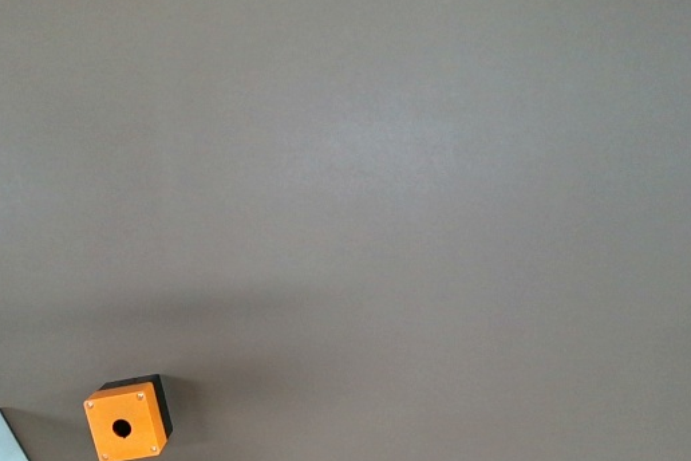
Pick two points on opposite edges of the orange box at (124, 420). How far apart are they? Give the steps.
Physical span ≈ 9.0 cm
Endpoints: (90, 429), (168, 410)
Span in pixels = √((168 − 90)² + (429 − 410)²) = 80 px
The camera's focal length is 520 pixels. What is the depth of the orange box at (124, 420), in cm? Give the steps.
Distance = focal length × physical span ÷ span in pixels = 520 × 9.0 ÷ 80 = 58.5 cm
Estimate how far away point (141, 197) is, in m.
0.59
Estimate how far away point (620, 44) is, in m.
0.55
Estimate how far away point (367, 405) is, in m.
0.64
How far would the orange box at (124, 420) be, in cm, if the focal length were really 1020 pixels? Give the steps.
Distance = focal length × physical span ÷ span in pixels = 1020 × 9.0 ÷ 80 = 114.8 cm
